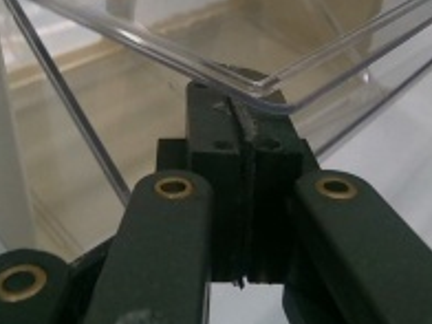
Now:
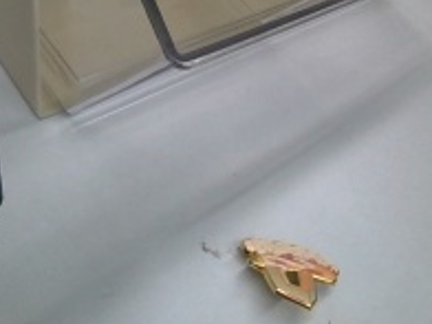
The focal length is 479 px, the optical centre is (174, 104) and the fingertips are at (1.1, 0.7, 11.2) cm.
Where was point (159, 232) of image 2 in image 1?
out of view
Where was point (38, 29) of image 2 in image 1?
[33, 200]
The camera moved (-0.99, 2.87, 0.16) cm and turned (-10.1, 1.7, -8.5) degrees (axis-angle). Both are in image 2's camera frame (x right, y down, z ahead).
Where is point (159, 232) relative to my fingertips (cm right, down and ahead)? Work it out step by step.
Same point in image 1: out of view, so can't triangulate
Depth ≈ 17.9 cm
Right of the camera = (x - centre x) · depth / focal length = (159 - 174) · 17.9 / 479 = -0.6 cm
Down from the camera = (y - centre y) · depth / focal length = (232 - 104) · 17.9 / 479 = 4.8 cm
From the fingertips = (right, down, depth) - fingertips = (-0.6, 4.8, 17.9) - (1.1, 0.7, 11.2) = (-1.7, 4.1, 6.7) cm
Is that point where the fingertips would close? no
